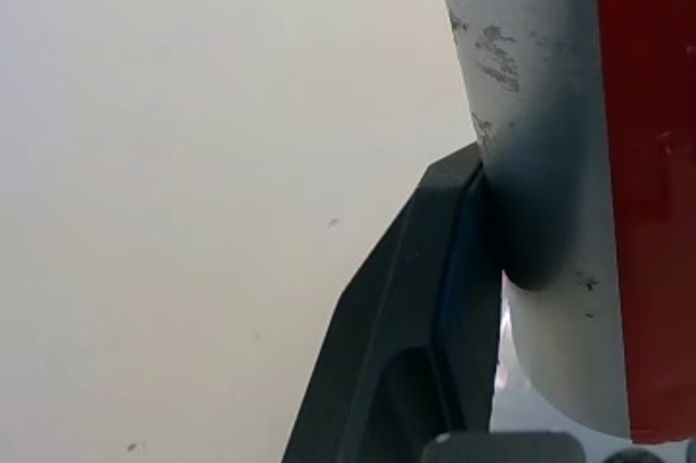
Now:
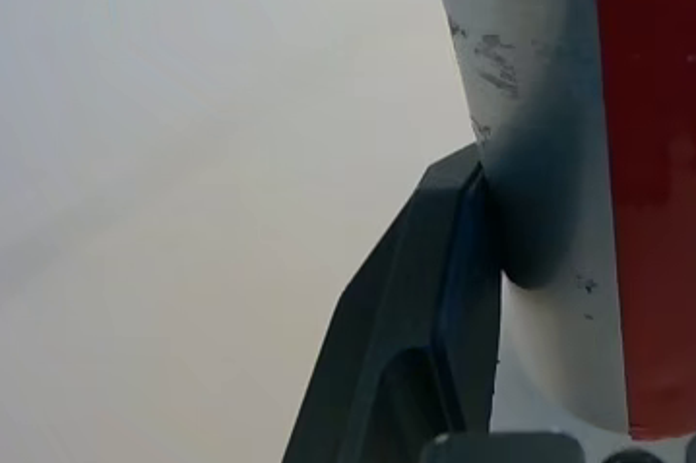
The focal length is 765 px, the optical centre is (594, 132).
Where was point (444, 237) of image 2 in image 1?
on the gripper
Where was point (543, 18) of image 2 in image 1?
moved
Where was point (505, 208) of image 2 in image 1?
on the gripper
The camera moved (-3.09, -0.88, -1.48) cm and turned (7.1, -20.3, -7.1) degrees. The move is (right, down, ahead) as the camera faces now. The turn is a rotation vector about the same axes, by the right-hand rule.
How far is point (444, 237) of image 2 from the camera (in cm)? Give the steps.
Match in image 1: it moves with the camera, so can't triangulate
Depth by eye ≈ 8.9 cm
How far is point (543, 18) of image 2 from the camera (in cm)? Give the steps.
Match in image 1: it moved, so can't triangulate
Depth by eye ≈ 7.7 cm
